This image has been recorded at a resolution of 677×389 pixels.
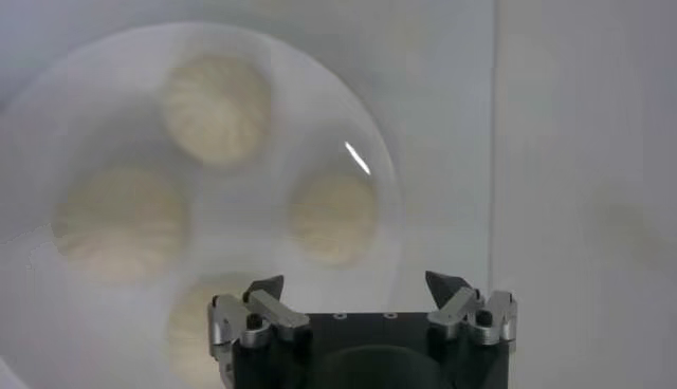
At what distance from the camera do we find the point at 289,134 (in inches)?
12.08

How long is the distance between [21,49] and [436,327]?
0.32 metres

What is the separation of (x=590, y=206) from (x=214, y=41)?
537 mm

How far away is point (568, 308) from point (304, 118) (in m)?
0.45

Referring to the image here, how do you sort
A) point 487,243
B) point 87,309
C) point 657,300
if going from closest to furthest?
1. point 87,309
2. point 487,243
3. point 657,300

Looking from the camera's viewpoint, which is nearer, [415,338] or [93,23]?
[415,338]

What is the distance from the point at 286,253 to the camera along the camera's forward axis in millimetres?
312

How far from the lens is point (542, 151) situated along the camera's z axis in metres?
0.46

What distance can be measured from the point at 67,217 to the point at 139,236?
0.05 meters

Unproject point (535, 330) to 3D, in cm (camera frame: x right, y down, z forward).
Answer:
(25.6, 17.0, 45.4)

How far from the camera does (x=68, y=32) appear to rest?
248 millimetres

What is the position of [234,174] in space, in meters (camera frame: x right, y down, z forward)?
(-0.089, -0.022, 0.291)

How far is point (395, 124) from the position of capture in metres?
0.36

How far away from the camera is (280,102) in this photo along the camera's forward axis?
300 millimetres

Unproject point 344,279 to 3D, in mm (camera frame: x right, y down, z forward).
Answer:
(3, 75, 334)

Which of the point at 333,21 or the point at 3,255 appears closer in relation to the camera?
the point at 3,255

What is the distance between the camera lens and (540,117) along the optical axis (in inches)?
18.07

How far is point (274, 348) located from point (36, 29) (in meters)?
0.28

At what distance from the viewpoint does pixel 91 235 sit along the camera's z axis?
0.24m

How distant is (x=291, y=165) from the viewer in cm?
31.0

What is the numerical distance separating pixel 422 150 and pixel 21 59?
0.34 m

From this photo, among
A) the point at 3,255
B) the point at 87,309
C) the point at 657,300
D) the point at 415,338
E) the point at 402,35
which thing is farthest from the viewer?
the point at 657,300

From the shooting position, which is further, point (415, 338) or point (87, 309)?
point (87, 309)
